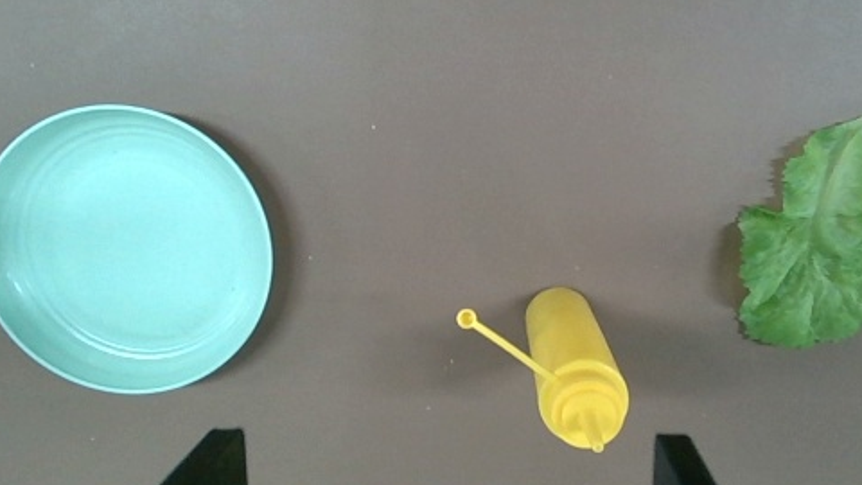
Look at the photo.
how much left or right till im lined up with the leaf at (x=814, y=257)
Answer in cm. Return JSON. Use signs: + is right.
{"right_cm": 23.1}
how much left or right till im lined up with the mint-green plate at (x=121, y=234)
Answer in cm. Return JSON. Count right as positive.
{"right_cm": -25.0}
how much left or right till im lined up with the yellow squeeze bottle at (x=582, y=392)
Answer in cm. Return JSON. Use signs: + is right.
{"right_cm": 5.4}
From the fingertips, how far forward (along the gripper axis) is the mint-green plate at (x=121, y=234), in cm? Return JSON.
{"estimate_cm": 31.9}
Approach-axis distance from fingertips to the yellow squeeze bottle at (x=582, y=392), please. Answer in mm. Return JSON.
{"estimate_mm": 184}
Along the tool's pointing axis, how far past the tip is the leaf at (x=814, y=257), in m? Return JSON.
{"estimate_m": 0.315}
